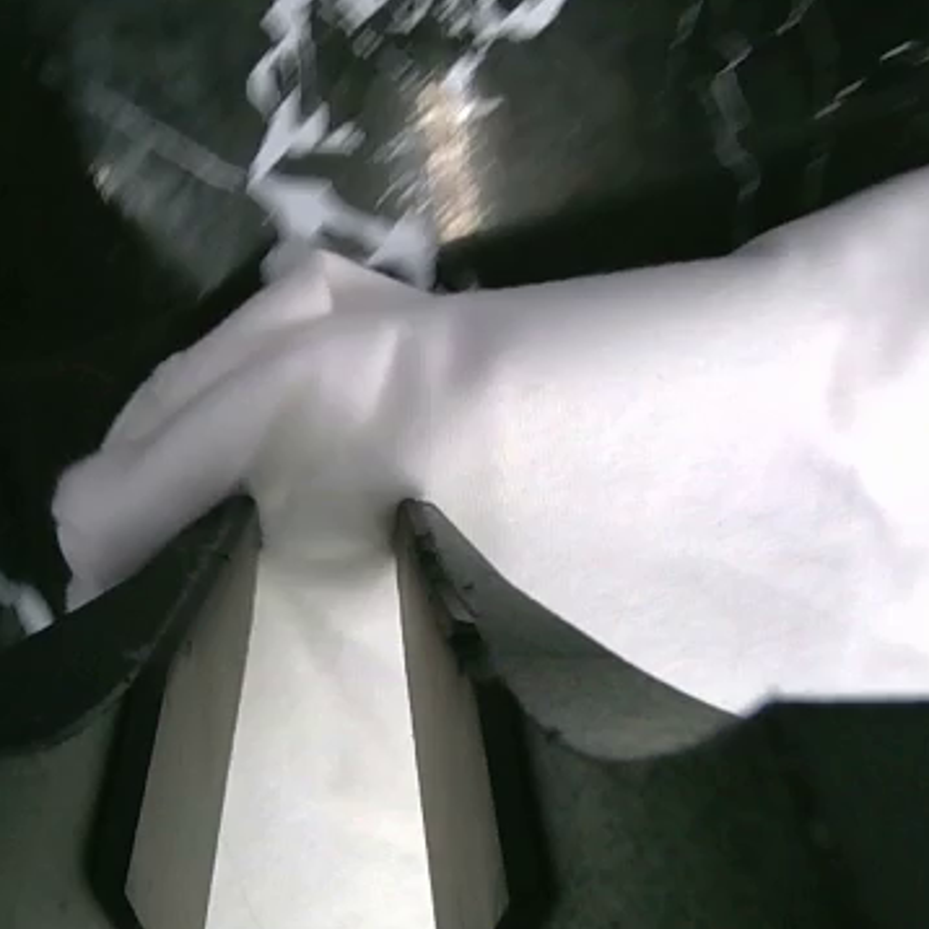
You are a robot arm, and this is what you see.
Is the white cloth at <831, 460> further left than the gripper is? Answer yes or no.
no
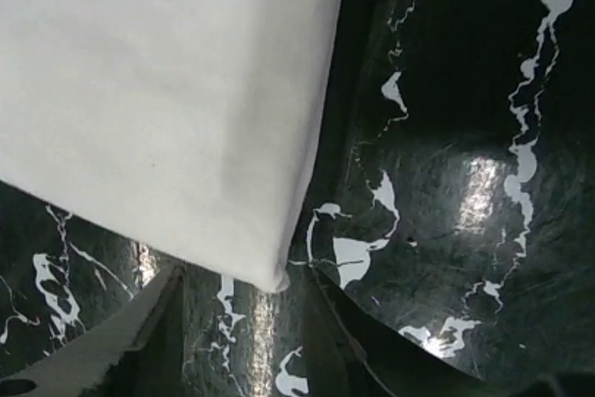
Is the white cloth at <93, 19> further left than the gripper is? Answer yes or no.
yes
